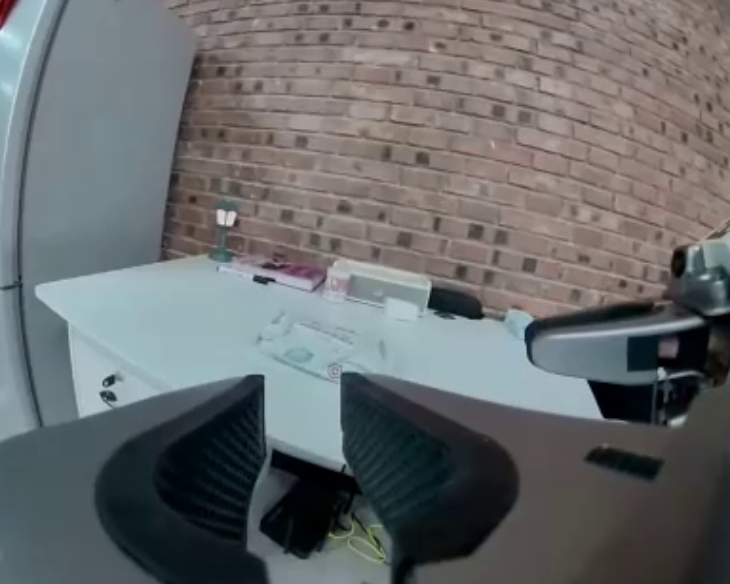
Find the depth of the pack @ [312, 349]. Give it in centimeters.
Approximately 37.5 centimetres

what is the distance from camera to pixel [495, 320] minus the distance to pixel [88, 297]
Give it in centimeters.
Approximately 46.4 centimetres

Find the depth of pixel [364, 46]. Give it in centimeters.
Approximately 68.5 centimetres

